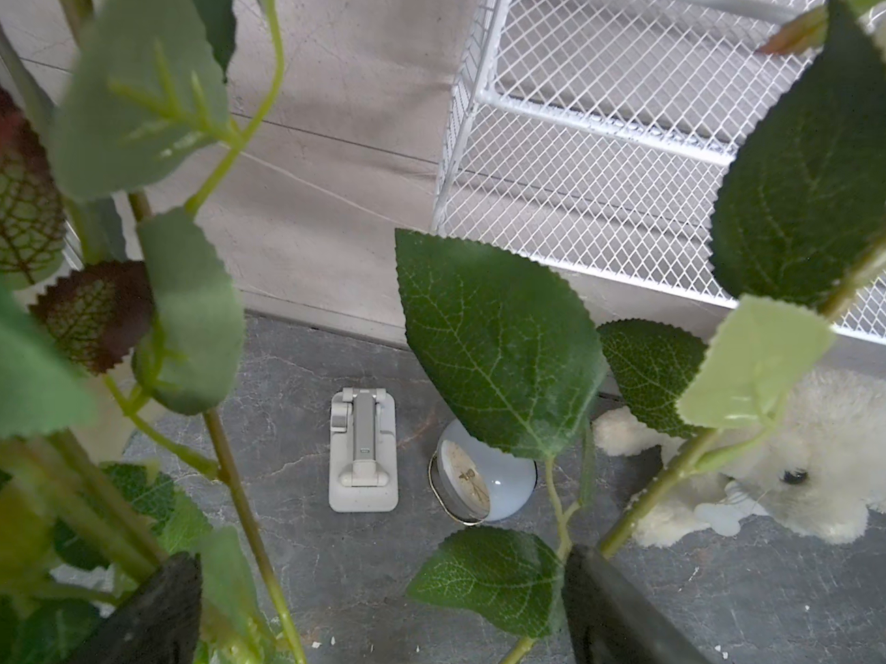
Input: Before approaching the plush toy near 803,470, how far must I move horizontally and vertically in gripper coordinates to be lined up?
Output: 28.4 centimetres right and 13.4 centimetres down.
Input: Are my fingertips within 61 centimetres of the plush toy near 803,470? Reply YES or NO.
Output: YES.
